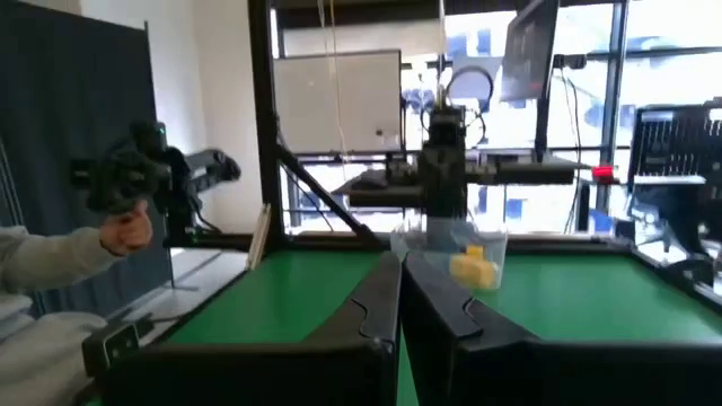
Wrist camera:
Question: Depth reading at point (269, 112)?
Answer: Around 0.763 metres.

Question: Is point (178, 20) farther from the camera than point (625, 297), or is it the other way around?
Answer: Point (178, 20).

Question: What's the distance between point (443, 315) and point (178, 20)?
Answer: Around 3.334 metres.

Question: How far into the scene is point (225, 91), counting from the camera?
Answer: Around 3.035 metres.

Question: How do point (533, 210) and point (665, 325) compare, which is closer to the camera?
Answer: Point (665, 325).

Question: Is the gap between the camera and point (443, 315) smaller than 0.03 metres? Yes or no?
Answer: No.

